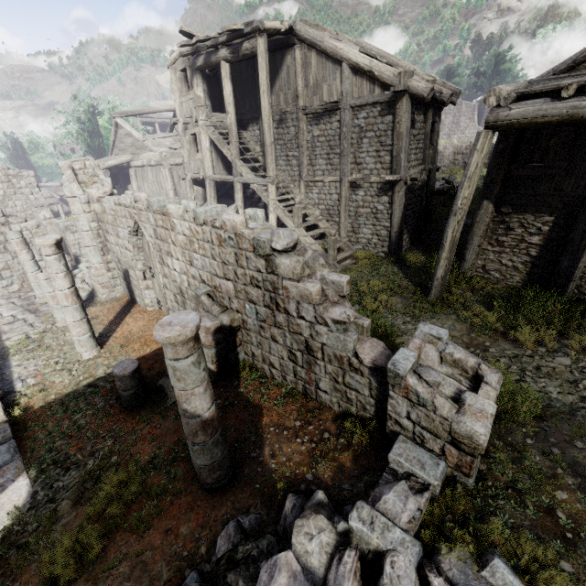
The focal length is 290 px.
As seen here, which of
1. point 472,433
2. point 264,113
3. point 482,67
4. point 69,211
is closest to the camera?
point 472,433

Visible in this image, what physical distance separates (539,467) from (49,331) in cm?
1473

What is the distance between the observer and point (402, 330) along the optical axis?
841cm

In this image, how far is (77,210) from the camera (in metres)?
11.8

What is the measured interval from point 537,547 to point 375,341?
10.6 feet

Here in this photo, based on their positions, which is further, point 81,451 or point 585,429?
point 81,451

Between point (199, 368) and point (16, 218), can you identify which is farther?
point (16, 218)

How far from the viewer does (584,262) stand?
811cm

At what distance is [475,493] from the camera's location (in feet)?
13.8

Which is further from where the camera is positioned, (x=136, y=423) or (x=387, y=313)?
(x=387, y=313)

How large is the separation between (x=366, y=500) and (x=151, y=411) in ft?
16.9

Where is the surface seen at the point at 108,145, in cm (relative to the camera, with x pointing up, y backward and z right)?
(1586, -3142, -1979)

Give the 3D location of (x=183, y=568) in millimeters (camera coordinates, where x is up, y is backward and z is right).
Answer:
(-3716, -3957, -1478)

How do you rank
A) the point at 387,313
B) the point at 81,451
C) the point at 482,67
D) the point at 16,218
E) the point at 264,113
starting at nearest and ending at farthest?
the point at 81,451 → the point at 387,313 → the point at 264,113 → the point at 16,218 → the point at 482,67

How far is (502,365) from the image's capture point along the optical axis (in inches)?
259

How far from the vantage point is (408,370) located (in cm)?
435

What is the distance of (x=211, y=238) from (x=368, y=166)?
8.46 metres

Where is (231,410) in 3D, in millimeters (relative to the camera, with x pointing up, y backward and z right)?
(-2663, -6633, -1399)

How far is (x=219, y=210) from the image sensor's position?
287 inches

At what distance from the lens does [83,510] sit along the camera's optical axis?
507 centimetres

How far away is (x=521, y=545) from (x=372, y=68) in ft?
44.7

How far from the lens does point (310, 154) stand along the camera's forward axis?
550 inches

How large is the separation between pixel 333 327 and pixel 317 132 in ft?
36.9
